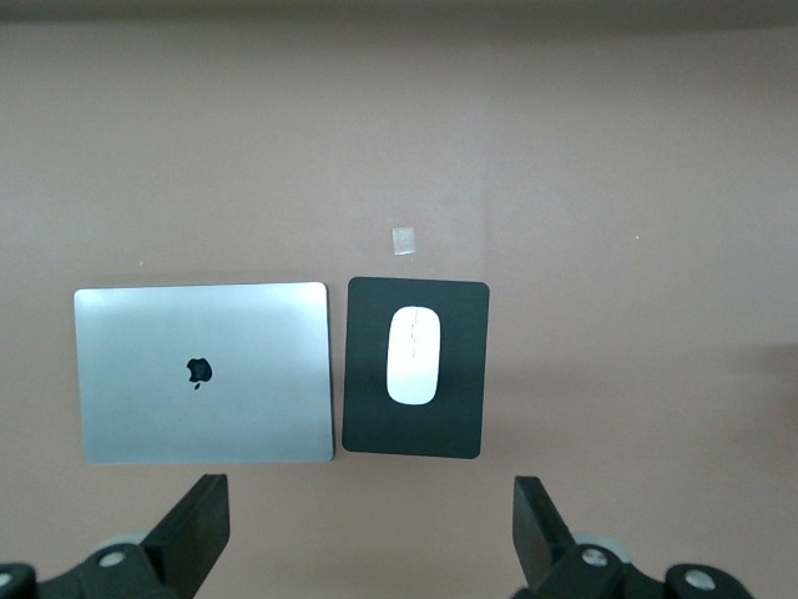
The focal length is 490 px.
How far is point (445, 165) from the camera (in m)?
0.552
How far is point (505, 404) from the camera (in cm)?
56.4
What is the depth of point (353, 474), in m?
0.576
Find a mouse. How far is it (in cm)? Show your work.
Pixel: (414, 340)
Edge pixels: (410, 405), (416, 306)
Apparent size = √((416 − 410)² + (405 − 306)²) = 99 px
Real size ≈ 11.5 cm
Distance = focal length × real size ÷ apparent size = 490 × 11.5 ÷ 99 = 56.9 cm
